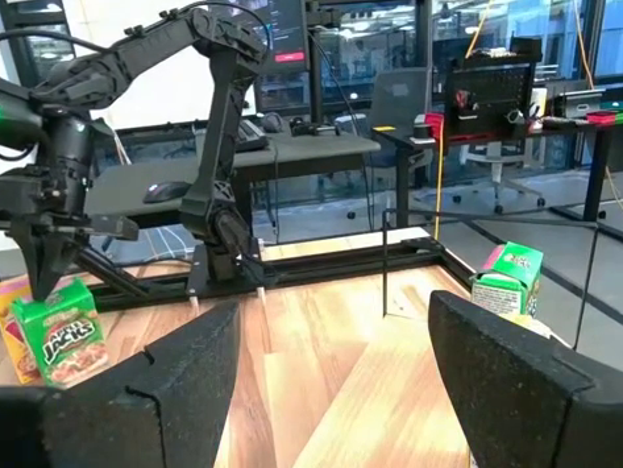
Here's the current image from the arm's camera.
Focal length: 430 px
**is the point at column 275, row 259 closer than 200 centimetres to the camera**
yes

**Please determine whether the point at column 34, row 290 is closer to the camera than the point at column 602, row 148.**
yes

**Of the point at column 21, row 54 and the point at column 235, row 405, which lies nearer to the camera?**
the point at column 235, row 405

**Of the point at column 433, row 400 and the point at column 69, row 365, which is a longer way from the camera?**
the point at column 69, row 365

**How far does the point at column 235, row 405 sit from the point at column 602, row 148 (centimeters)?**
338.5 centimetres

